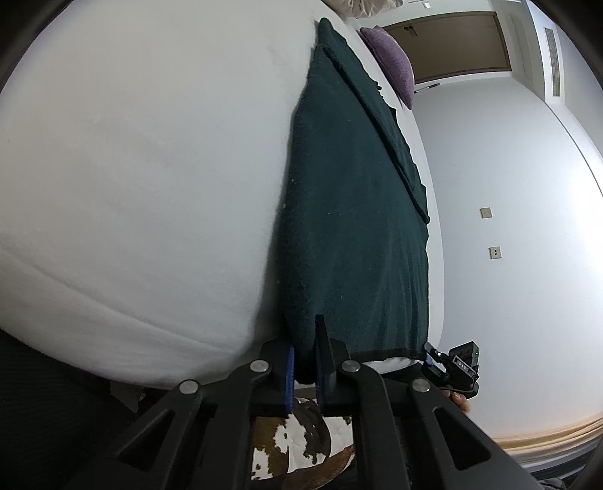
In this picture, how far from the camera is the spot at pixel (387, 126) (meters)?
The camera is 0.329 meters from the spot at pixel (387, 126).
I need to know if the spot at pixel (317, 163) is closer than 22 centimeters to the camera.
Yes.
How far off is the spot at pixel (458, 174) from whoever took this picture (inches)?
Depth: 58.8 inches.
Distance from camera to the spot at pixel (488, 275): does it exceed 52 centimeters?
Yes.
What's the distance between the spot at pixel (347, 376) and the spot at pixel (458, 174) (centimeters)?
Best guess: 204.9 centimeters.
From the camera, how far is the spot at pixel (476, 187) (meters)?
Roughly 1.372 meters from the viewpoint.
